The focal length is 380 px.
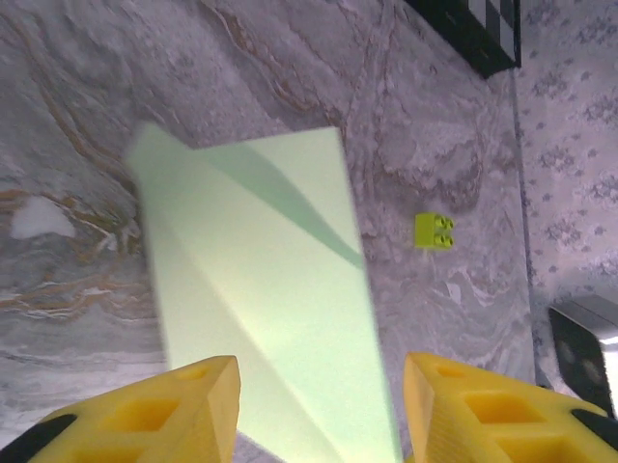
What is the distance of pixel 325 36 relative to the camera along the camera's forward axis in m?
0.28

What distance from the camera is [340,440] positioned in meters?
0.16

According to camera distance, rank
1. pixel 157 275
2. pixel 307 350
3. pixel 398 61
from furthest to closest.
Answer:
pixel 398 61 > pixel 157 275 > pixel 307 350

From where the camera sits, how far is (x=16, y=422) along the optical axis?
14.8cm

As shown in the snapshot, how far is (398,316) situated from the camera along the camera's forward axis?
328mm

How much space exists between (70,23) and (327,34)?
0.582 feet

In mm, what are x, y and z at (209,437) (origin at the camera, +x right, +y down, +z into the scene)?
(-20, 38, 70)

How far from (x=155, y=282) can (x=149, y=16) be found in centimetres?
13.6

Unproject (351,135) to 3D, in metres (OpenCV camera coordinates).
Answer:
(0.029, -0.076, 0.298)

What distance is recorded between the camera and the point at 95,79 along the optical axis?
174mm

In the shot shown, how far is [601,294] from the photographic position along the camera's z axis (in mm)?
554

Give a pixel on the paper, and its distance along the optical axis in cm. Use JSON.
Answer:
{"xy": [261, 289], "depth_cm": 15.4}

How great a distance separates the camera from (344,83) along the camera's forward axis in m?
0.30

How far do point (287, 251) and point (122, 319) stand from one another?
89 millimetres

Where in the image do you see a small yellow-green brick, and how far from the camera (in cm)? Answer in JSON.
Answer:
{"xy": [435, 231], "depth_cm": 34.0}

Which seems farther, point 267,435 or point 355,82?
point 355,82

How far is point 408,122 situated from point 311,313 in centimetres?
26.2

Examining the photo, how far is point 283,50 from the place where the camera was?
25.5 centimetres

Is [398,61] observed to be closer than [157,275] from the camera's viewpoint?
No
